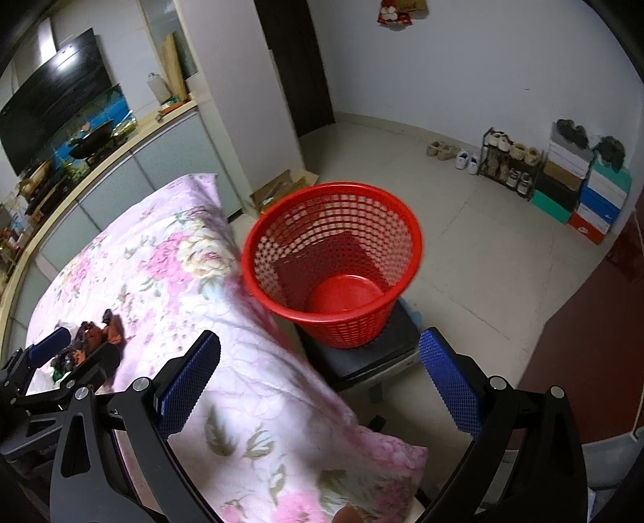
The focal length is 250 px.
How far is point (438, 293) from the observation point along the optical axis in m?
0.906

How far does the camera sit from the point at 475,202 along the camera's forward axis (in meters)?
1.171

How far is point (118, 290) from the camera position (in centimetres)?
28.0

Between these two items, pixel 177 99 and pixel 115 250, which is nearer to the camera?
pixel 115 250

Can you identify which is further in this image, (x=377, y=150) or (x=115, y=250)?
(x=377, y=150)

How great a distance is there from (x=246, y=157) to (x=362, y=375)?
100.2cm

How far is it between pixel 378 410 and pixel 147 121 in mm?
1919

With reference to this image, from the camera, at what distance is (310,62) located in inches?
66.48

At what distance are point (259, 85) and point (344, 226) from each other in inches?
35.37

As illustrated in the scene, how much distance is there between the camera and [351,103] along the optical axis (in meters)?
1.987

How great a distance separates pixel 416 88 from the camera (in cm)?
141.4

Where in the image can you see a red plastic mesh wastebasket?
[334, 225]

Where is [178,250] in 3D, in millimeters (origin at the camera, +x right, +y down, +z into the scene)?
(-187, -18, 291)

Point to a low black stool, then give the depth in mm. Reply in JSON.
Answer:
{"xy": [362, 354], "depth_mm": 372}

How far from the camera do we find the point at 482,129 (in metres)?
1.255

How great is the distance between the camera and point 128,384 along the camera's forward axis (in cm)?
18.5

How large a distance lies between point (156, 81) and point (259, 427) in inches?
70.51

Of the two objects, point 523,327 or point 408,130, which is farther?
point 408,130

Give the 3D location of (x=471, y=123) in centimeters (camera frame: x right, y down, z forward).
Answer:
(106.3, -98.7, 129.5)
